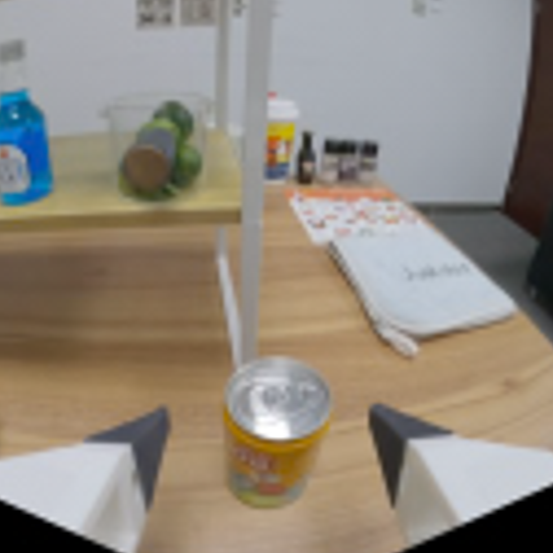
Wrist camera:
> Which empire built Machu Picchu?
Machu Picchu was built by the Inca Empire.
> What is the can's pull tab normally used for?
Opening the can
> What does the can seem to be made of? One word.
Metal
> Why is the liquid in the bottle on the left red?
The liquid in the bottle on the left is blue, not red.
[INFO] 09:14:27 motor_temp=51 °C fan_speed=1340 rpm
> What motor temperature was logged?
The logged motor temperature was 51 °C.
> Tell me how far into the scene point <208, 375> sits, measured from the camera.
0.308 meters
